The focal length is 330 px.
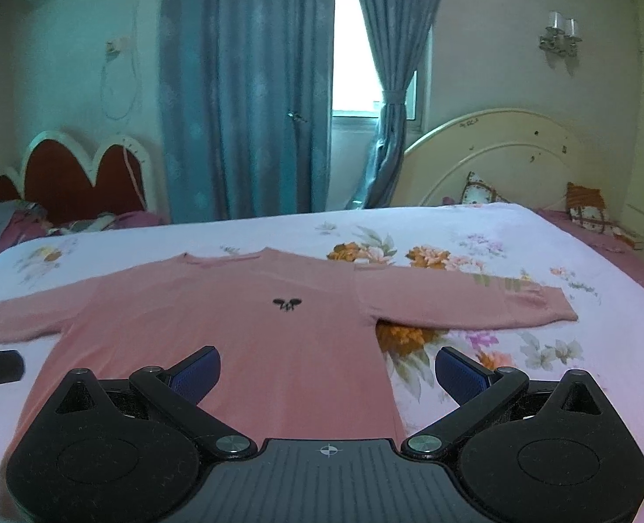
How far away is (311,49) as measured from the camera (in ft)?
4.15

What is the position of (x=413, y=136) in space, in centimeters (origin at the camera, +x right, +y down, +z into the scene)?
(47.8, -66.2, 157.7)

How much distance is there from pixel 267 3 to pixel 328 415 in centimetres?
162.7

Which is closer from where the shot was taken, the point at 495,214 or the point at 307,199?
the point at 495,214

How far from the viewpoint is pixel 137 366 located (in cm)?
35.7

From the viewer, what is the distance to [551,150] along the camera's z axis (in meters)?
1.55

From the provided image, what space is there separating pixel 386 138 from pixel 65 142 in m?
1.79

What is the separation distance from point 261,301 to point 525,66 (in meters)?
1.97

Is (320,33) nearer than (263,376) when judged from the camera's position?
No

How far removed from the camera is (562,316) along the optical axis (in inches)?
17.23

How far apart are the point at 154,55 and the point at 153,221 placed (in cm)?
90.0

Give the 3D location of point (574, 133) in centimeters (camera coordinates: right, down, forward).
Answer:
(163.5, -85.6, 153.1)

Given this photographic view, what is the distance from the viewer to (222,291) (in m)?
0.53

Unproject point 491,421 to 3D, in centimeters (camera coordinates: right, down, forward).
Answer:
(4.1, 3.8, 6.4)

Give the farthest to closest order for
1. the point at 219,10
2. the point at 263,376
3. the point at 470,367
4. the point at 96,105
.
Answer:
the point at 96,105
the point at 219,10
the point at 263,376
the point at 470,367

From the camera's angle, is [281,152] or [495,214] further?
[281,152]

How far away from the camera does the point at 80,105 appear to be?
4.267ft

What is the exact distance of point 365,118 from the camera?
5.093 ft

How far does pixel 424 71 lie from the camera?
1.43 meters

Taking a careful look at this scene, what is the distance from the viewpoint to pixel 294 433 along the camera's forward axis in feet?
0.95

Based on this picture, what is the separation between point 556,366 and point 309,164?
1.38m

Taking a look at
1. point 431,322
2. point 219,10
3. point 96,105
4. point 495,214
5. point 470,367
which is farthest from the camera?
point 96,105

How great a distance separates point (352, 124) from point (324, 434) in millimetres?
1545
